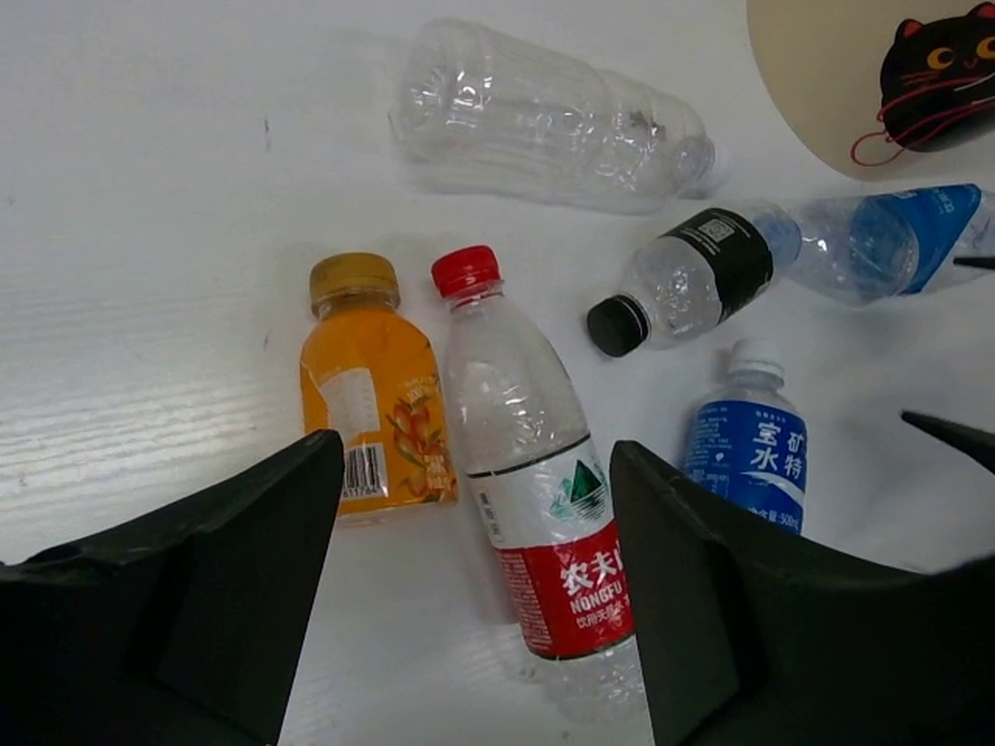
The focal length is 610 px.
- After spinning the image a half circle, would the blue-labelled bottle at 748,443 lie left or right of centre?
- Left.
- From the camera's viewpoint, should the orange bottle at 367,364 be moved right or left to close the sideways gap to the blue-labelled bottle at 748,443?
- Right.
